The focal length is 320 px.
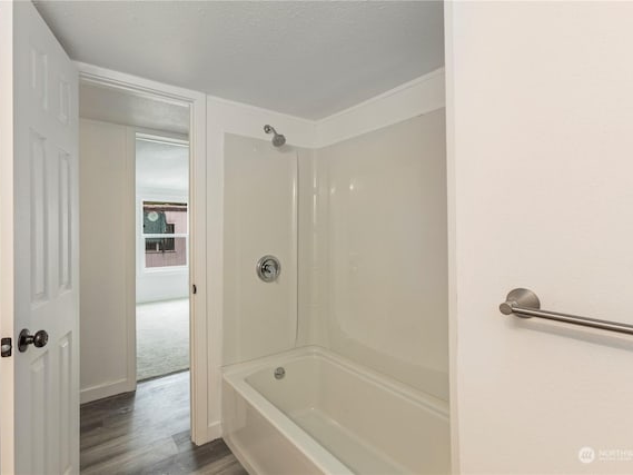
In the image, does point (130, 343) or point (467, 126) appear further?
point (130, 343)

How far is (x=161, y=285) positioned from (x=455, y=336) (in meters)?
6.30

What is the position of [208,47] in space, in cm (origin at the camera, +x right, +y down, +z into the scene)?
(-48, -85, 140)

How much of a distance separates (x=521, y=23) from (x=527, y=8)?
29mm

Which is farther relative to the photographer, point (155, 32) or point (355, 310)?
point (355, 310)

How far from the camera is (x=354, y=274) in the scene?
215cm

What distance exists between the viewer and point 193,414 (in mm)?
1897

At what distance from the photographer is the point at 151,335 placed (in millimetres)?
3985

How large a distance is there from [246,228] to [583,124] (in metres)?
1.76

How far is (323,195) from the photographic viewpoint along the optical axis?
2.38 meters

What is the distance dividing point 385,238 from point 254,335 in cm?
107

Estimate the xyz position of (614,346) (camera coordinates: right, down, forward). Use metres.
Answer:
(0.55, 0.20, 0.61)

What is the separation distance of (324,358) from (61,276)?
1.63m

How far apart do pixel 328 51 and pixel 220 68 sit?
22.0 inches

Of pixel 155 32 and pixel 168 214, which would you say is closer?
pixel 155 32

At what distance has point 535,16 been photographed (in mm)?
690

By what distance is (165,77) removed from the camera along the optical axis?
5.53ft

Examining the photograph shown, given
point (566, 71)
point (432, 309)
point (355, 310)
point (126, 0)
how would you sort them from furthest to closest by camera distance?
1. point (355, 310)
2. point (432, 309)
3. point (126, 0)
4. point (566, 71)

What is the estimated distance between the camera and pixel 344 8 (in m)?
1.17

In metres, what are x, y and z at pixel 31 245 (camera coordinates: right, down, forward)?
(-0.96, 0.03, 1.03)

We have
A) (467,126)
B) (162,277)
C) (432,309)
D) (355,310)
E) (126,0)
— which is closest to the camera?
(467,126)

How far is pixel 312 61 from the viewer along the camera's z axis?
1.55 metres

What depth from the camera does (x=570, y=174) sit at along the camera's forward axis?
65cm
